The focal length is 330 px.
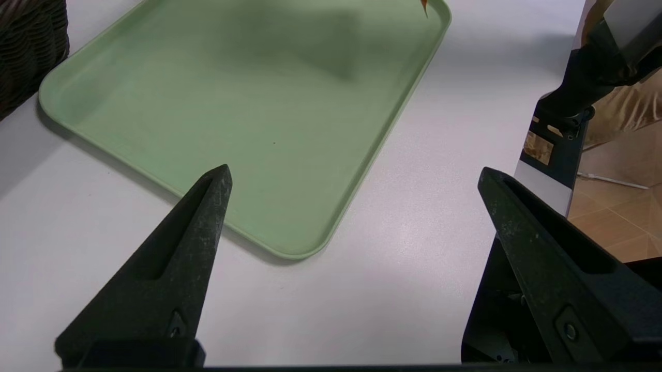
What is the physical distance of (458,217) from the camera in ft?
1.057

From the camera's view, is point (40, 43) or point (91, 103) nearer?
point (40, 43)

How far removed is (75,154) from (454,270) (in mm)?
337

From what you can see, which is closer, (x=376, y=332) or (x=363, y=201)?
(x=376, y=332)

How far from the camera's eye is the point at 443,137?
354mm

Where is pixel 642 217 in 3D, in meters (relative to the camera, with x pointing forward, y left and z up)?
(1.276, -1.207, -0.114)

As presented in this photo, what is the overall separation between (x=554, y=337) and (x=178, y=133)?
0.294 m

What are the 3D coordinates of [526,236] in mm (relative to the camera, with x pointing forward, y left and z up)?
(91, -54, -13)

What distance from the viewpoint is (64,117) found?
273 mm

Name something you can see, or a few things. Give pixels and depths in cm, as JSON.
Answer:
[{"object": "green tray", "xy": [232, 103], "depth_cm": 31.2}]

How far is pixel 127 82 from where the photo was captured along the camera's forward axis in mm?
297

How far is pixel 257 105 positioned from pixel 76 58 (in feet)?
0.517

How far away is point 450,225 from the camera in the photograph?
317 mm

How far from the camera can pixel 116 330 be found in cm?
6.3

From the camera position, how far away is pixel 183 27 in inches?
13.04

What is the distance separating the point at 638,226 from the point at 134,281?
5.584 feet

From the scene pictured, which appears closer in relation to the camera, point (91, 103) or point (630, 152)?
point (91, 103)

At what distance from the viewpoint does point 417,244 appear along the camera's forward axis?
30.2 cm
